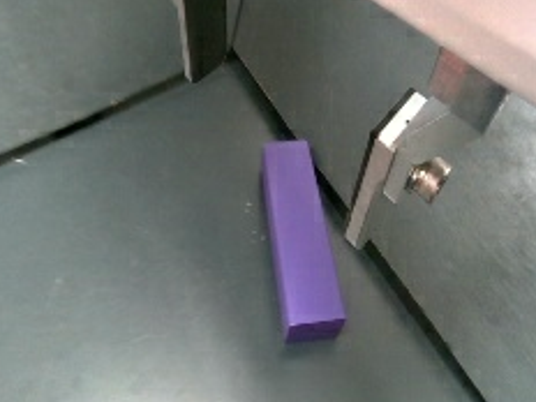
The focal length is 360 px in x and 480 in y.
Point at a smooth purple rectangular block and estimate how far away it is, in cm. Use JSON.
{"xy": [310, 303], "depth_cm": 19.7}
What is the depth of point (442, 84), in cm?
9.5
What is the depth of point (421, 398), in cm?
19.7
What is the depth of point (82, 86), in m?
0.266
